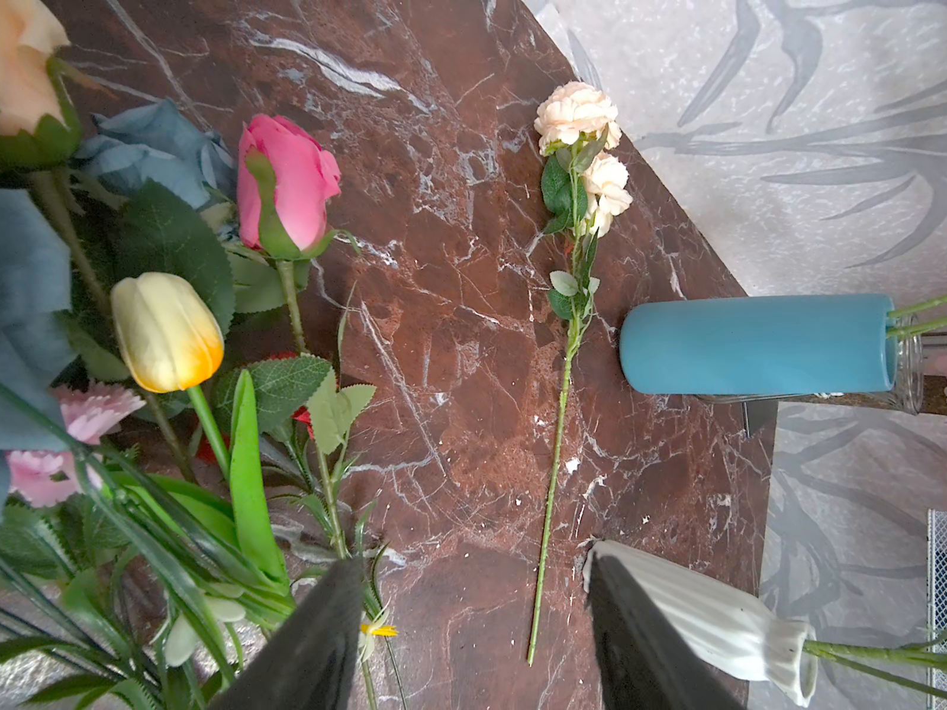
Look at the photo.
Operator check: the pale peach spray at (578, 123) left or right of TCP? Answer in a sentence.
Compared with the jaws, the pale peach spray at (578, 123) is off to the right.
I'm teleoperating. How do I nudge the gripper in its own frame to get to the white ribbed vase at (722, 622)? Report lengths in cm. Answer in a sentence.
The fingertips will meet the white ribbed vase at (722, 622) after a gripper-frame move of 19.2 cm right, 22.7 cm down and 12.5 cm forward.
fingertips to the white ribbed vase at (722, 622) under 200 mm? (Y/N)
N.
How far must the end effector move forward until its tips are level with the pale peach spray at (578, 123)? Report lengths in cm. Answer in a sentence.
The pale peach spray at (578, 123) lies ahead of the gripper tips, along the gripper axis, by 32.7 cm.
